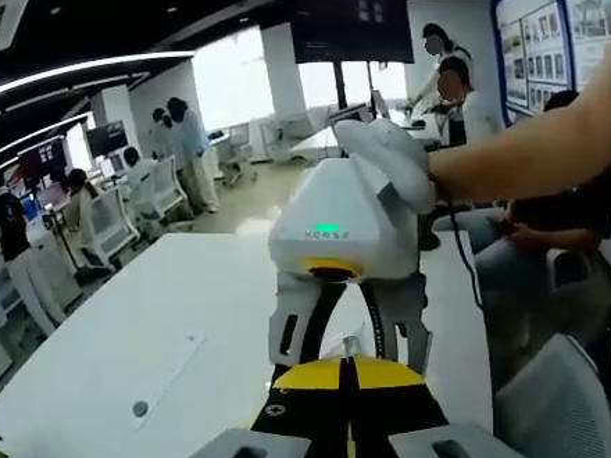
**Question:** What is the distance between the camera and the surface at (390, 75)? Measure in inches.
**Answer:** The surface at (390, 75) is at a depth of 158.8in.

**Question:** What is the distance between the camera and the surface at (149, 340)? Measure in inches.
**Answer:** The surface at (149, 340) is at a depth of 24.4in.

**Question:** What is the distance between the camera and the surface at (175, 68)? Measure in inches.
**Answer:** The surface at (175, 68) is at a depth of 205.4in.

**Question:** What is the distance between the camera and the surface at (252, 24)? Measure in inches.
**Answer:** The surface at (252, 24) is at a depth of 173.7in.

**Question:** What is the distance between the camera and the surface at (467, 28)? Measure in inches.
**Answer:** The surface at (467, 28) is at a depth of 124.6in.

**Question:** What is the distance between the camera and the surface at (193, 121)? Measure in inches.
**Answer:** The surface at (193, 121) is at a depth of 128.8in.

